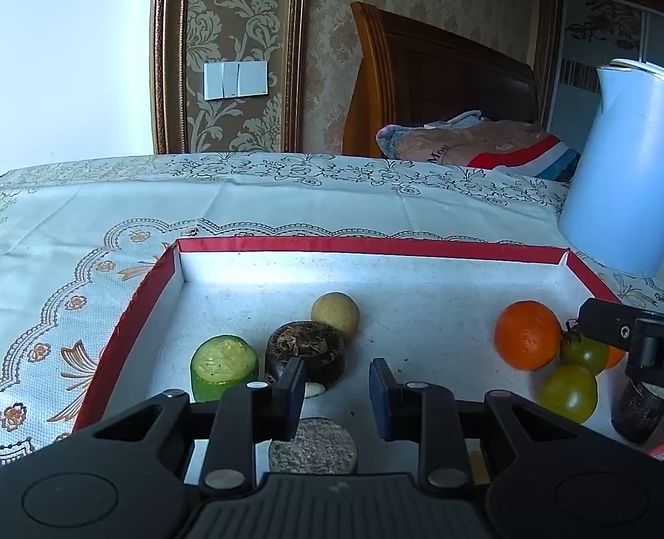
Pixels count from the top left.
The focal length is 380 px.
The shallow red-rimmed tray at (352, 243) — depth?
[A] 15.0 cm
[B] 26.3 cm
[B] 26.3 cm

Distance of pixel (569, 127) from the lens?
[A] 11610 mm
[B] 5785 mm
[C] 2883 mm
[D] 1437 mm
[C] 2883 mm

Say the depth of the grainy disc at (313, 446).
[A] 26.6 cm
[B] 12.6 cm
[B] 12.6 cm

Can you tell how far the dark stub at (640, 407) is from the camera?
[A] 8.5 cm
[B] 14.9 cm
[B] 14.9 cm

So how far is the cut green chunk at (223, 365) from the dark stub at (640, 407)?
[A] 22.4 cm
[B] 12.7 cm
[A] 22.4 cm

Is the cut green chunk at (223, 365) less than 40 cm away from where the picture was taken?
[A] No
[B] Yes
[B] Yes

